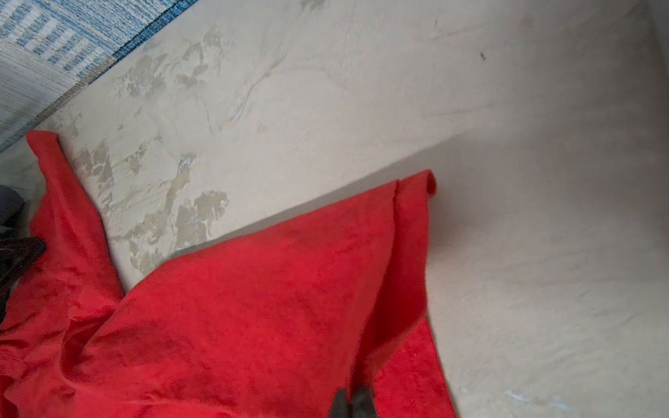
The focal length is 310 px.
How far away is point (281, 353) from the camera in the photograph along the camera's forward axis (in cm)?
19.0

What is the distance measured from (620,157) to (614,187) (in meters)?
0.013

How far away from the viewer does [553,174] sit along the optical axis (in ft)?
0.482

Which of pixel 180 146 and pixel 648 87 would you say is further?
pixel 180 146

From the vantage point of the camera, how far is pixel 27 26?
1.169 feet

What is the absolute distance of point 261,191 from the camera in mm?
235

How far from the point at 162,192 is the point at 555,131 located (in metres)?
0.298

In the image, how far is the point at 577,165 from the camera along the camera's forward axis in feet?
0.469

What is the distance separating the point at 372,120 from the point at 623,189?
13.0cm

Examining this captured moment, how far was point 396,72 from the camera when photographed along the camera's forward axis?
7.77 inches

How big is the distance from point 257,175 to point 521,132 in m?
0.173

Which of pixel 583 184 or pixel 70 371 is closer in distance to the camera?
pixel 583 184

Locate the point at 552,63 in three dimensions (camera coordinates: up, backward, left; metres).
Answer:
(0.067, -0.156, -0.108)

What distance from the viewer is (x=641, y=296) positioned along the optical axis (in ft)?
0.405

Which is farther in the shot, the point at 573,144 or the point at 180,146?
the point at 180,146

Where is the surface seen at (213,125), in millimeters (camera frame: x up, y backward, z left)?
(64, -273, 100)

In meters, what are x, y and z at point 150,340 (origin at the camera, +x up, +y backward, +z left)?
(-0.093, -0.238, 0.137)

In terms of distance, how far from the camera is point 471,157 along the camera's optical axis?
0.167 m

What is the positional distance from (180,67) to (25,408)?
37.6 centimetres

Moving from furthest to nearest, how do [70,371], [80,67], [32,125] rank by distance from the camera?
[32,125] > [80,67] > [70,371]

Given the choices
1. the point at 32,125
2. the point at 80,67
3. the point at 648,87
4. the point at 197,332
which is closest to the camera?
the point at 648,87

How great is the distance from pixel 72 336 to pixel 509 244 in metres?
0.342

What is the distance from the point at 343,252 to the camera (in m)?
0.180
